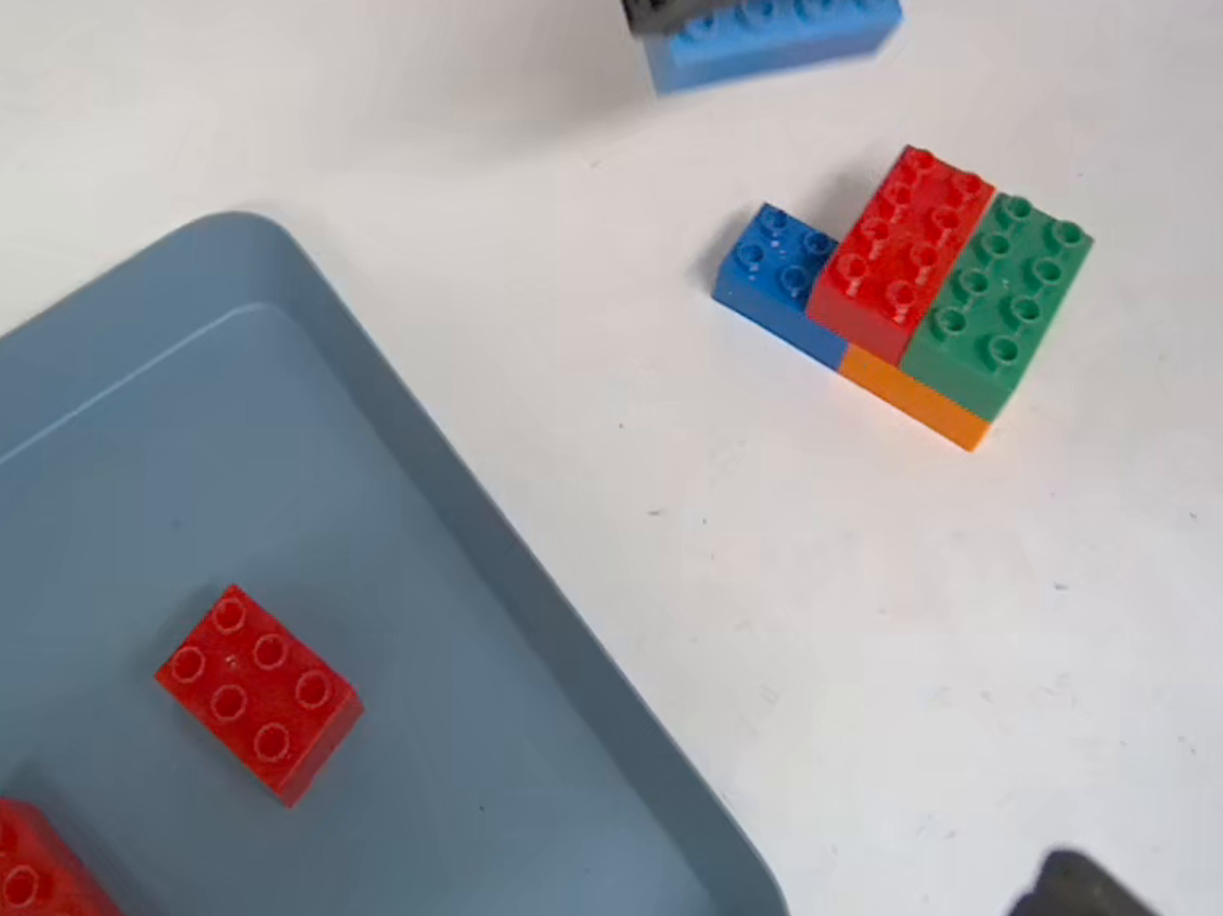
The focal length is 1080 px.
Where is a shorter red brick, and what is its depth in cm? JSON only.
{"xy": [260, 692], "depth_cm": 29.8}
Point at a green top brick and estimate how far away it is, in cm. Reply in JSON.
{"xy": [999, 302], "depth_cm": 32.9}
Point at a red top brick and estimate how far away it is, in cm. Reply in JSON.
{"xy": [899, 251], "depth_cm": 34.1}
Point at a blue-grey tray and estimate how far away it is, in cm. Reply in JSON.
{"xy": [132, 483], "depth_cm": 35.6}
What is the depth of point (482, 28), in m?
0.456
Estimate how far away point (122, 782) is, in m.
0.309
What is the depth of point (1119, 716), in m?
0.303
